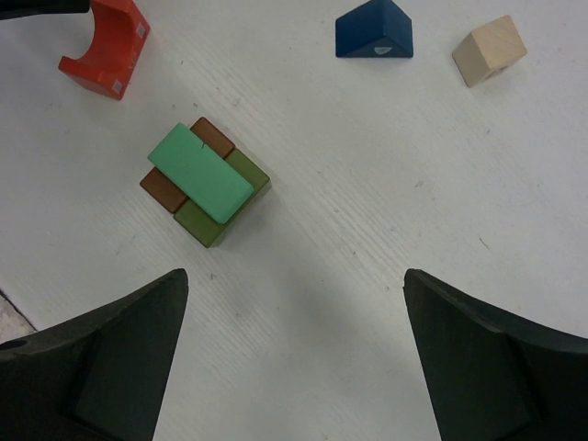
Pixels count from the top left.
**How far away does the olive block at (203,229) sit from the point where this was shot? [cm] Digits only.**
22.4

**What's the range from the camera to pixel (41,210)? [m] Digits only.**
0.251

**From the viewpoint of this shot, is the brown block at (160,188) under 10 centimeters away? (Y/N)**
N.

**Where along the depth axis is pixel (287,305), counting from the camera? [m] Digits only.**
0.252

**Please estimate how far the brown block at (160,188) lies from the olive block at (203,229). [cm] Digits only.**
3.7

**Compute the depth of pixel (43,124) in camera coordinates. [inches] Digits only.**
10.0

